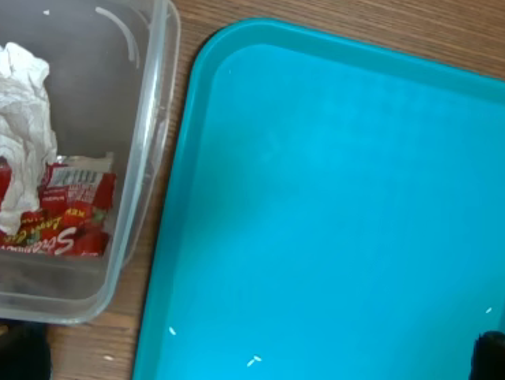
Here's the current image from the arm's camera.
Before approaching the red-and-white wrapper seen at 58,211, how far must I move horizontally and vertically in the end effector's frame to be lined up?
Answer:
11.9 centimeters left and 5.2 centimeters down
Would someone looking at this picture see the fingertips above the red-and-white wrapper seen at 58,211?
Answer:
no
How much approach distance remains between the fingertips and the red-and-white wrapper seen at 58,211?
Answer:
~15.6 centimeters
